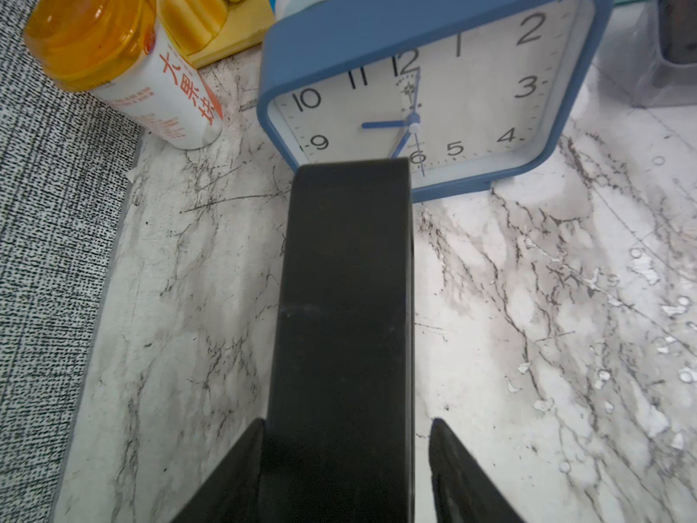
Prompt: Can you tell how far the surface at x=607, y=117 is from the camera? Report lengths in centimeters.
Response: 18.5 centimeters

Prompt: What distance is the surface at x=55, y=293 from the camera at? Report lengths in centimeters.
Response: 26.9 centimeters

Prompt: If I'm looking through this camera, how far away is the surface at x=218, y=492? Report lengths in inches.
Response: 2.5 inches

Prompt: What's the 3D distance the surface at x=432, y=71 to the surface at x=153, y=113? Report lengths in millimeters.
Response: 224 millimeters

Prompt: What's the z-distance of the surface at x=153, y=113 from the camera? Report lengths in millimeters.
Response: 233 millimeters

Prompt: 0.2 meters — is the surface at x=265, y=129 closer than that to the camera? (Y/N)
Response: Y

